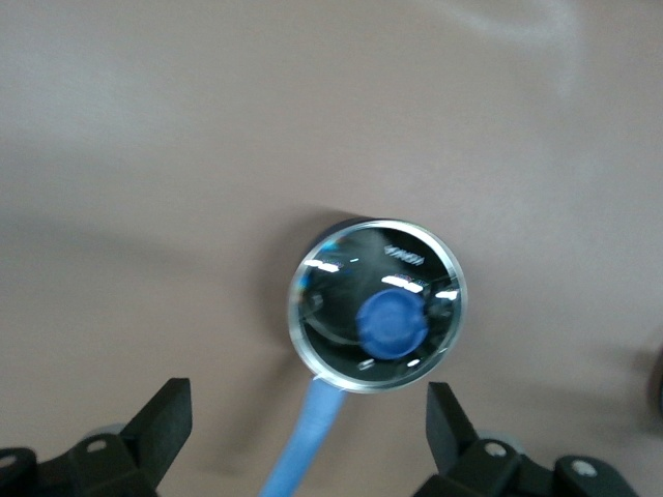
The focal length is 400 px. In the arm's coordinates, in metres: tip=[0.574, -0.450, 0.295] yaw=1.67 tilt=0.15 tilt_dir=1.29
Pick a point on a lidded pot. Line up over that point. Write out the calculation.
Lidded pot: at (332, 300)
Going straight down, the gripper lands at: (292, 289)
Error right in the picture ≈ 0.039 m
Error up in the picture ≈ -0.019 m
Picture right, in the arm's axes = (cos(yaw), sin(yaw)) = (cos(1.67), sin(1.67)) = (-0.099, 0.995)
Picture up, in the arm's axes = (-sin(yaw), cos(yaw)) = (-0.995, -0.099)
Move = error right × picture right + error up × picture up = 0.039 × (-0.099, 0.995) + (-0.019) × (-0.995, -0.099) = (0.015, 0.041) m
Target = tip + move = (0.574, -0.450) + (0.015, 0.041) = (0.589, -0.409) m
Length of the move = √(0.015² + 0.041²) = 0.044 m
Lined up to begin with (within 0.02 m)? 0.044 ≥ 0.02, so no
